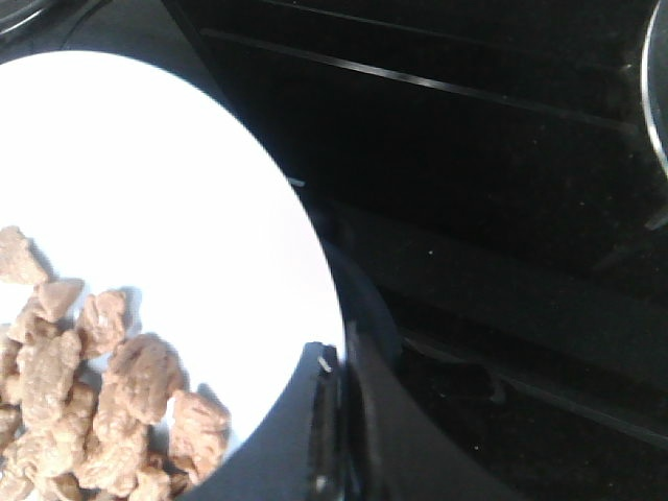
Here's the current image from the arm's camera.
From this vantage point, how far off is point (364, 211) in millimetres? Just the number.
200
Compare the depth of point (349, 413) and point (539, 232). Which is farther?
point (539, 232)
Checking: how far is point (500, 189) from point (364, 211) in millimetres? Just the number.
51
